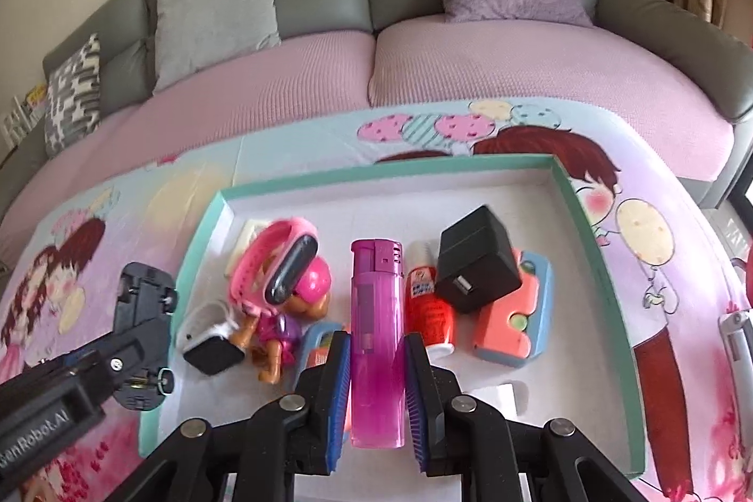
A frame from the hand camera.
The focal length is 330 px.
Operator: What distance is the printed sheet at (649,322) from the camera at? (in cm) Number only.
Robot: 15.3
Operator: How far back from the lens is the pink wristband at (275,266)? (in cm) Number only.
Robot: 16.9
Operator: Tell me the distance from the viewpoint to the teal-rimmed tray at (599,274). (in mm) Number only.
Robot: 168
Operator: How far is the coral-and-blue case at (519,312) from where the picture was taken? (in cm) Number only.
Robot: 16.6
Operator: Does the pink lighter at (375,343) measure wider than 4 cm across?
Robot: No.
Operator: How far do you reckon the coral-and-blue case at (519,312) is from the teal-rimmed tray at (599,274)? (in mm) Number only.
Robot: 63
